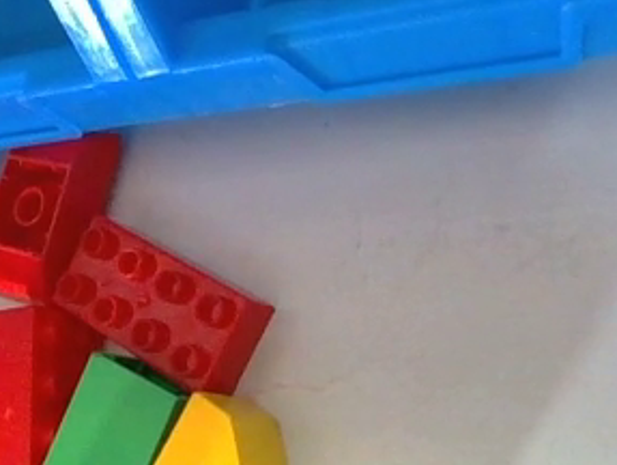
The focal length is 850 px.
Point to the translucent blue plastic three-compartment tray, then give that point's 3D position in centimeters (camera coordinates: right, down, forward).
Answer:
(489,41), at (4.4, -4.7, 20.8)

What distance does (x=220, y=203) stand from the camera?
0.273 meters

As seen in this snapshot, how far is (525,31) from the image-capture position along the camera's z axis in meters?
0.203

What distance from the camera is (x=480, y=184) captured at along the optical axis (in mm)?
242

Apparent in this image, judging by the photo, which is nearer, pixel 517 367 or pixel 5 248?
pixel 517 367

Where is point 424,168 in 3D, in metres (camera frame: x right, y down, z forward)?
(0.034, -0.019, 0.250)

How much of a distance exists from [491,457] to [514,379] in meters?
0.021

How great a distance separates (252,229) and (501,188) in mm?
78

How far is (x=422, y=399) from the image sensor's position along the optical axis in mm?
235

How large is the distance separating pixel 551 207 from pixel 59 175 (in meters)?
0.155

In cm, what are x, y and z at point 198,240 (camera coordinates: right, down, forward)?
(-3.6, 0.2, 27.3)

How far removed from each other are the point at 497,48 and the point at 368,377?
0.097m

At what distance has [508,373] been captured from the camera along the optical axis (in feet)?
0.747

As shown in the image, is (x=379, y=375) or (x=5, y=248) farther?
(x=5, y=248)

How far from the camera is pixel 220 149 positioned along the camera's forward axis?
0.278 metres

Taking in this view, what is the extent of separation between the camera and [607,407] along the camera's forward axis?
21.7 cm

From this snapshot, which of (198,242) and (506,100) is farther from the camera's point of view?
(198,242)

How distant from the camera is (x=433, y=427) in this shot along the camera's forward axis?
0.232m
